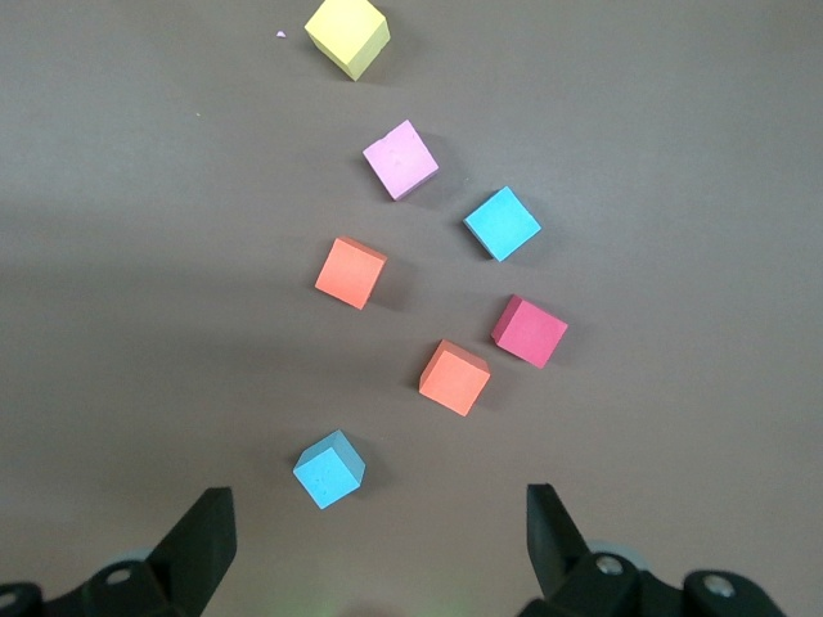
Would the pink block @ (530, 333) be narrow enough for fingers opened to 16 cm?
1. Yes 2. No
1
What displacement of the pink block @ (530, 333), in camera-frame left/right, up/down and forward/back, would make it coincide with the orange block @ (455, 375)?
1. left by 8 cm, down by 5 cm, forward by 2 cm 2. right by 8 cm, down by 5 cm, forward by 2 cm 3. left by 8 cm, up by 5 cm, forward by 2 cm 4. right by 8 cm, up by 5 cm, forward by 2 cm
1
